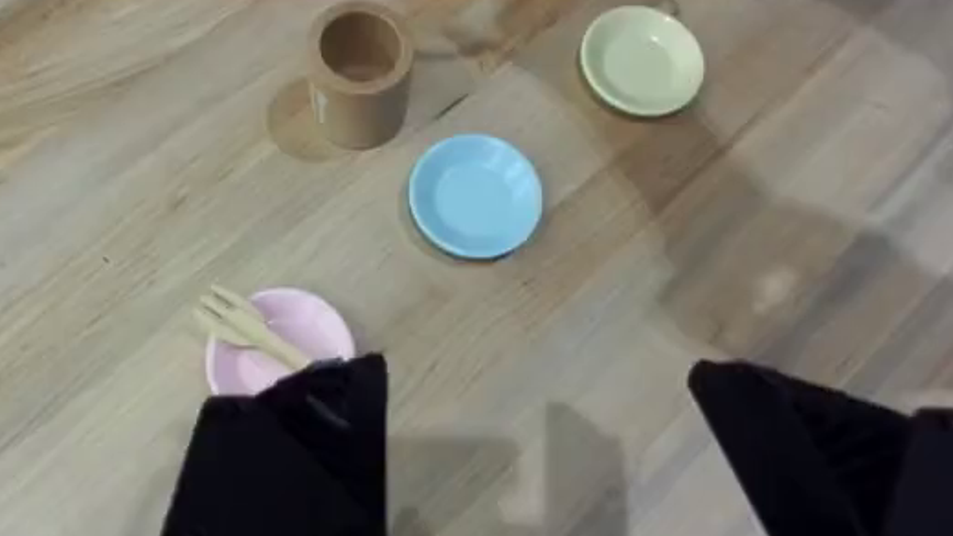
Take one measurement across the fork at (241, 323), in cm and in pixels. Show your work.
Actual size ≈ 6.9 cm
Edges: (197, 301), (310, 358)
Apparent size = √((310 - 197)² + (358 - 301)²) = 127 px
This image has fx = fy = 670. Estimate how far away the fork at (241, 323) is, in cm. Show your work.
Distance from the camera = focal length × actual size / apparent size = 670 × 6.9 / 127 = 36.4 cm
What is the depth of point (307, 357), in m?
0.365
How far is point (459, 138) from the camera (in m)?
0.400
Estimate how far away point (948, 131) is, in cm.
44.0
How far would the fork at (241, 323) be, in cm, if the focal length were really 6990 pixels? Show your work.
Distance from the camera = focal length × actual size / apparent size = 6990 × 6.9 / 127 = 379.8 cm
